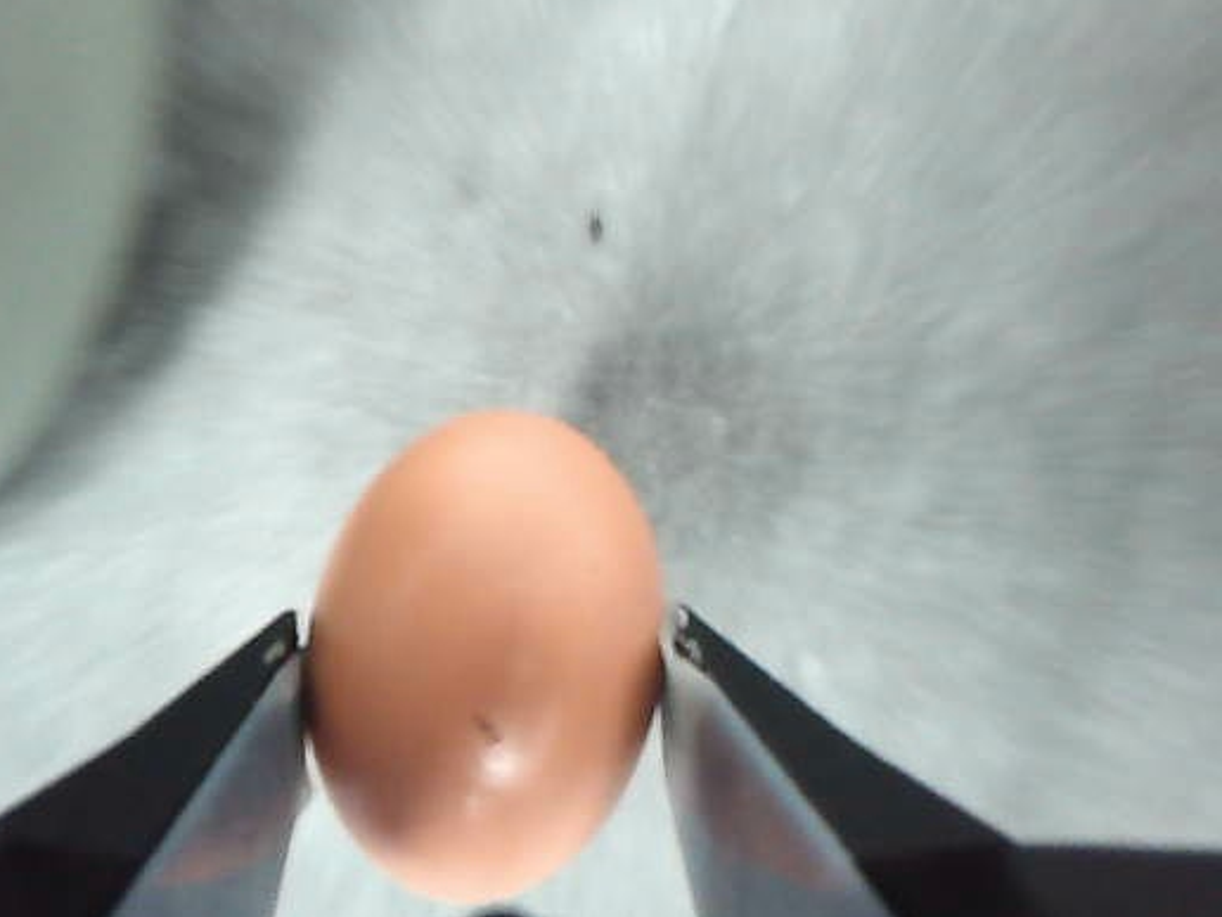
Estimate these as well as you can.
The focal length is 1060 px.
Measured across, the brown egg comes to 3.9 cm.
As far as I can tell, the brown egg is 10.7 cm from the camera.
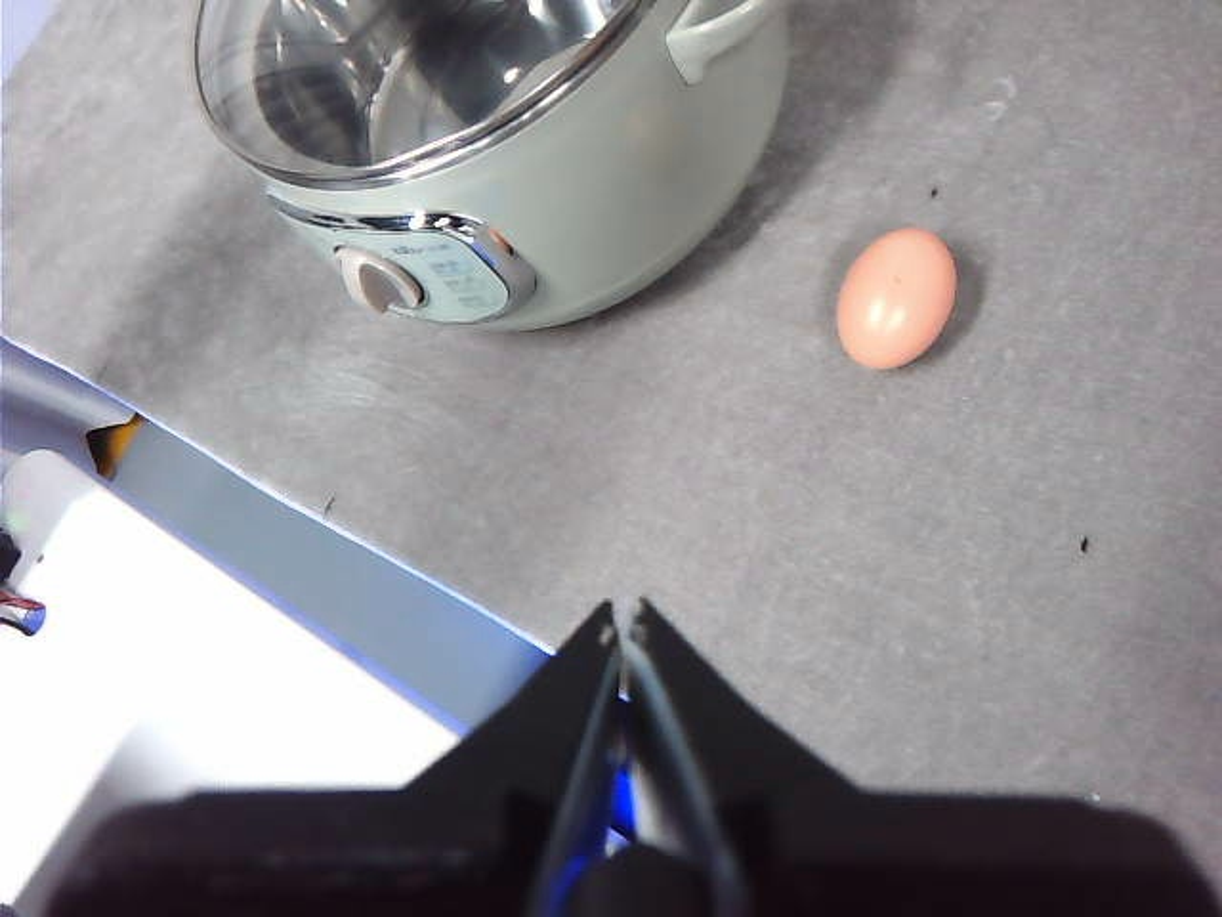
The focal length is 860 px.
Measured across, the egg comes to 4.4 cm.
As far as I can tell, the lid is 43.6 cm from the camera.
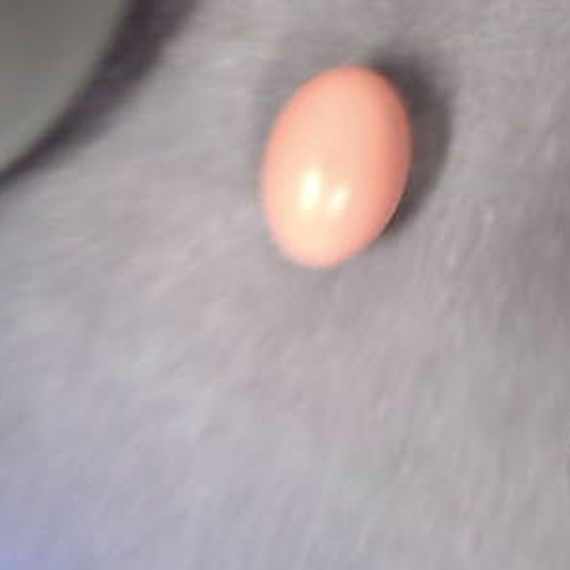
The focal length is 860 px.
As far as I can tell, the egg is 24.7 cm from the camera.
